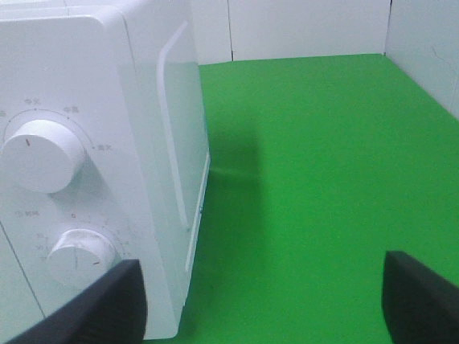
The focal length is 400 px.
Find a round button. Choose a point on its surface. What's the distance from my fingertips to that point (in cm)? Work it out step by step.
Where the fingertips would meet: at (258, 283), depth ≈ 12.0 cm
Round button: at (43, 154), depth ≈ 21.1 cm
Ahead = object depth - fingertip depth = 21.1 - 12.0 = 9.1 cm
Right of the fingertips ≈ -11.1 cm
Down from the fingertips ≈ -4.4 cm
Total distance = √(ahead² + right² + down²) = √(9.1² + (-11.1)² + (-4.4)²) = 15.0 cm
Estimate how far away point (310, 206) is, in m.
0.467
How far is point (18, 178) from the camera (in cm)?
21.8
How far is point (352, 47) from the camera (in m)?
0.887
